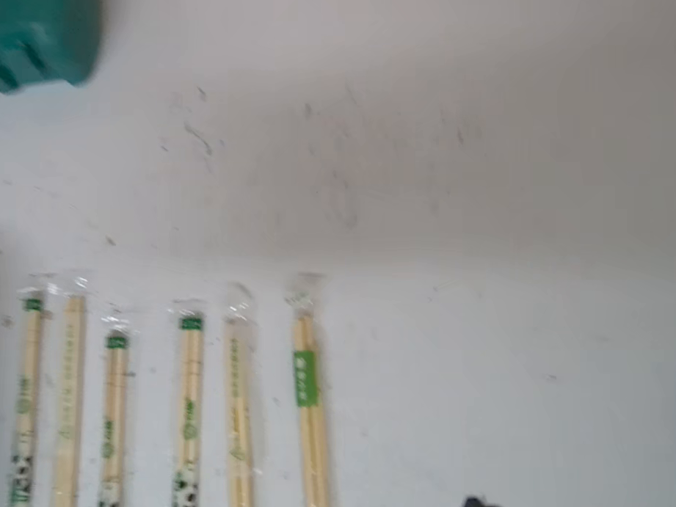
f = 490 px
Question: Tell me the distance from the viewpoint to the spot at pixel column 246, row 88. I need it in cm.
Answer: 31.0 centimeters.

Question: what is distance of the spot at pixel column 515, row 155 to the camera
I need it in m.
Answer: 0.318 meters.

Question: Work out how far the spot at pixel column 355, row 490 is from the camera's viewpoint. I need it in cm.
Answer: 26.1 centimeters.

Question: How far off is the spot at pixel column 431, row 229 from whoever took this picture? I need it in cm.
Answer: 30.1 centimeters.

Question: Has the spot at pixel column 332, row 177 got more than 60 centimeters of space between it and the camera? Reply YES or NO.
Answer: NO.

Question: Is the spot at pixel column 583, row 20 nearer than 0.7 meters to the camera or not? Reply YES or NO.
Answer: YES.

